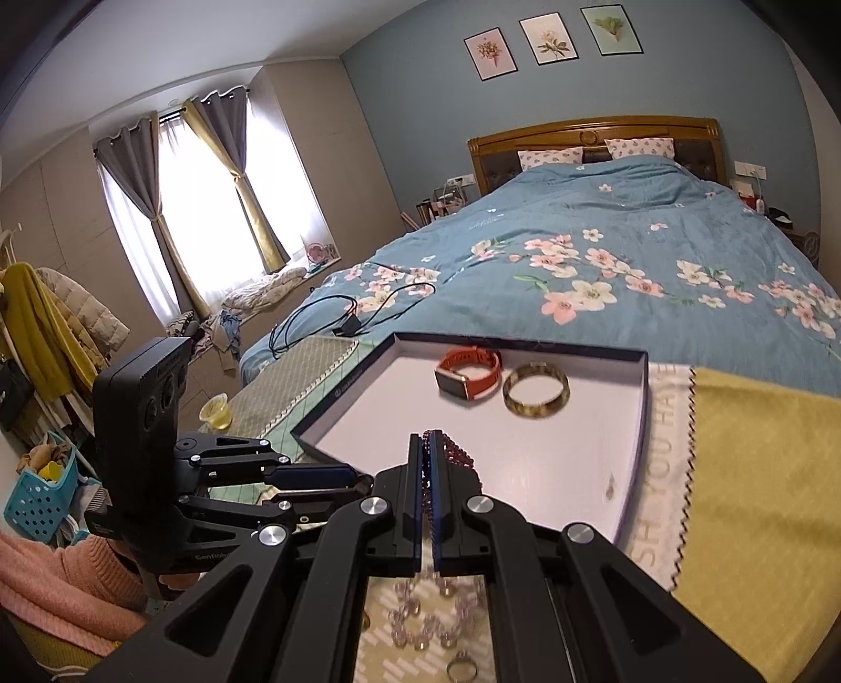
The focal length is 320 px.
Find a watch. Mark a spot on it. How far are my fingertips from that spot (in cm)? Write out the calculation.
Where the fingertips would meet: pixel (425, 452), depth ≈ 12.9 cm
Watch: pixel (453, 382), depth ≈ 31.0 cm
Ahead = object depth - fingertip depth = 31.0 - 12.9 = 18.1 cm
Right of the fingertips ≈ 2.9 cm
Down from the fingertips ≈ -1.8 cm
Total distance = sqrt(ahead^2 + right^2 + down^2) = sqrt(18.1^2 + 2.9^2 + (-1.8)^2) = 18.4 cm
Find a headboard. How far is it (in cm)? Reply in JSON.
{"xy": [494, 157], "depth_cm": 193.2}
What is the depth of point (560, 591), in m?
0.059
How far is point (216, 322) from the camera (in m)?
1.863
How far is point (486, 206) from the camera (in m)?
1.499
